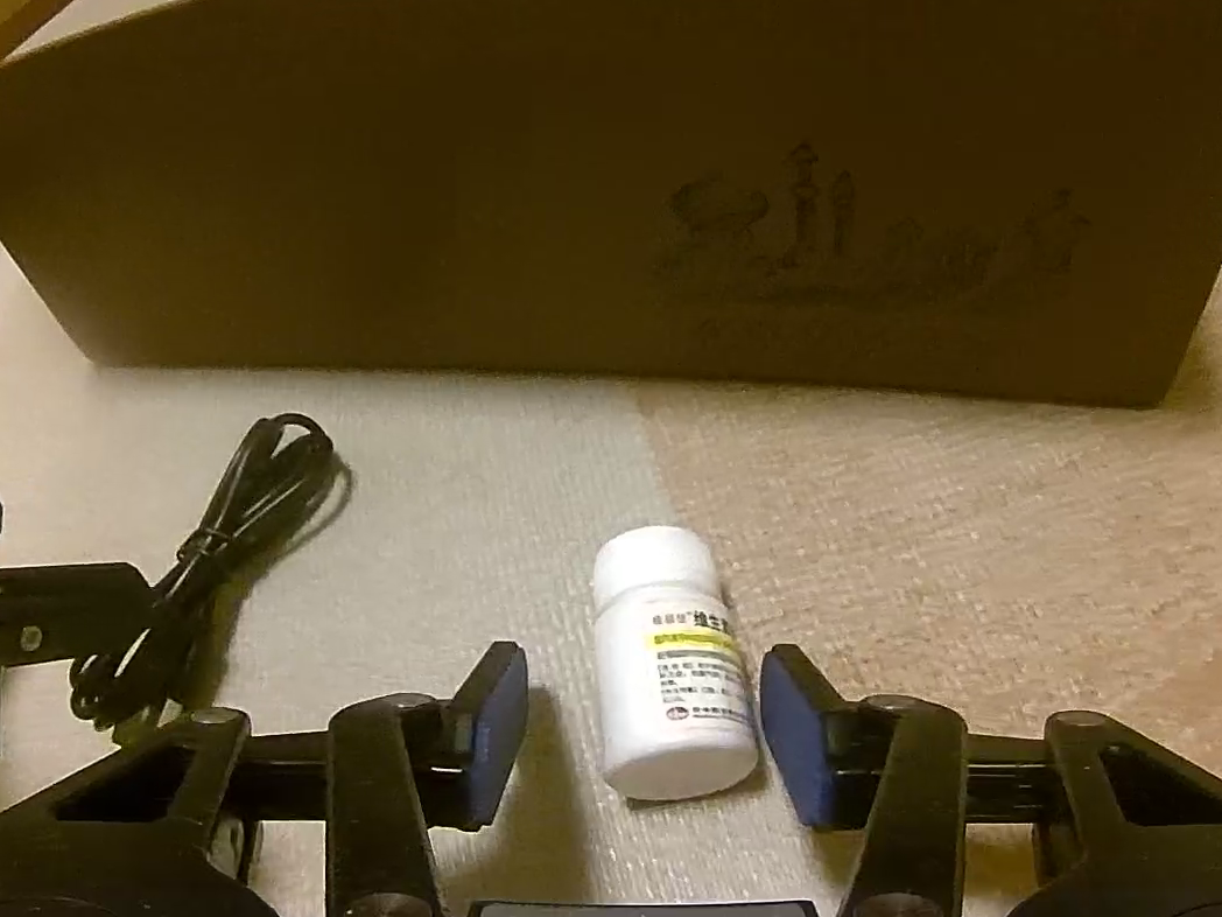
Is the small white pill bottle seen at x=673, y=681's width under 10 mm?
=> No
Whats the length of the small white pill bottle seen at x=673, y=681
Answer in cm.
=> 5.1 cm
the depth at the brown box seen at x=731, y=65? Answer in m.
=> 0.145 m
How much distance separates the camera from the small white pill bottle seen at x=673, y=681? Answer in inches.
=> 5.7 in
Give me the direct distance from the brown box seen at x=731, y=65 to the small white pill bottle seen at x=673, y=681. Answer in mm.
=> 109 mm
